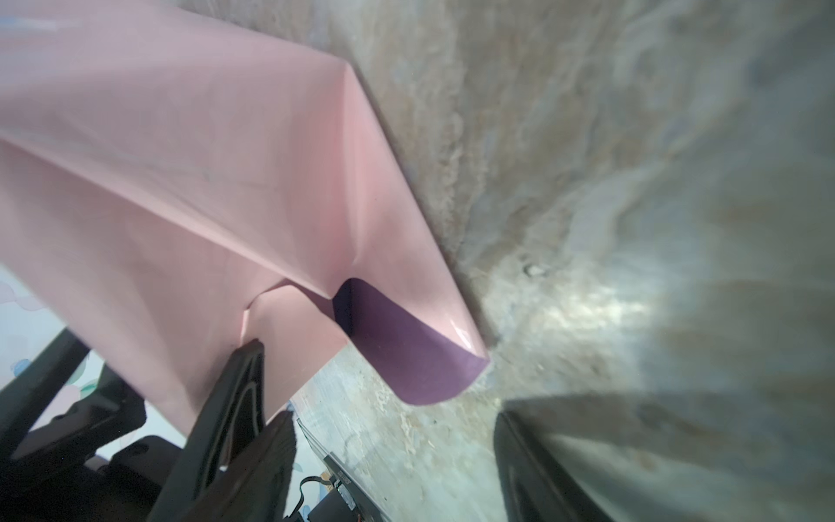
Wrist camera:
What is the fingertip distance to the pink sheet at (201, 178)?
89 mm
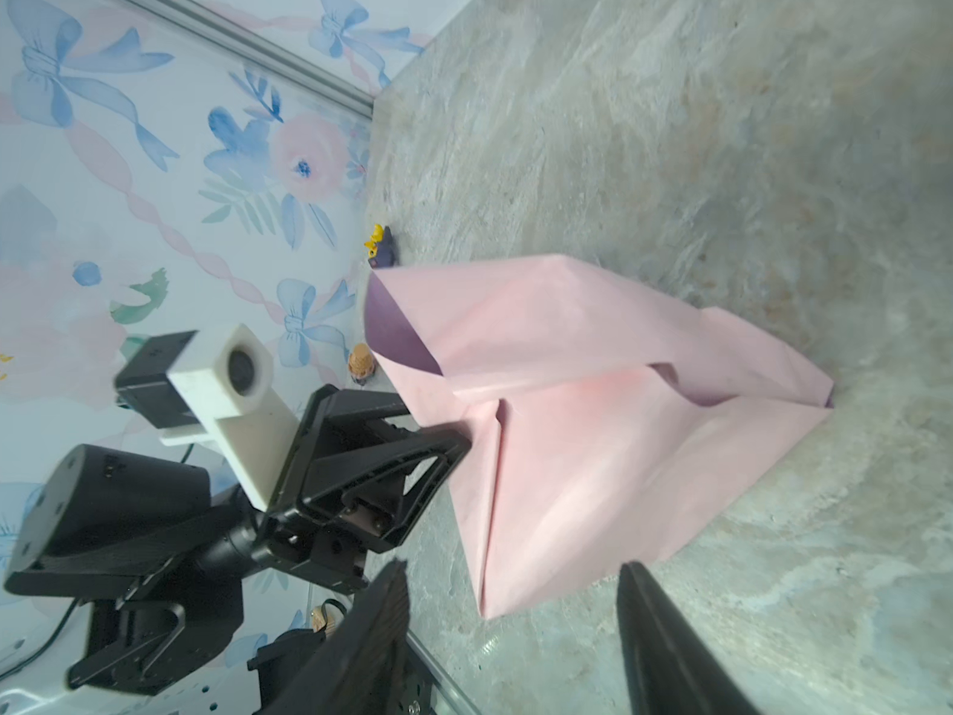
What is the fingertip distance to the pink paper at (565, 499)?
67 mm
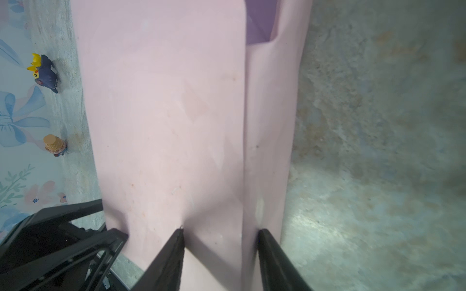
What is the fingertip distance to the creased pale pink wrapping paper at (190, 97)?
76 mm
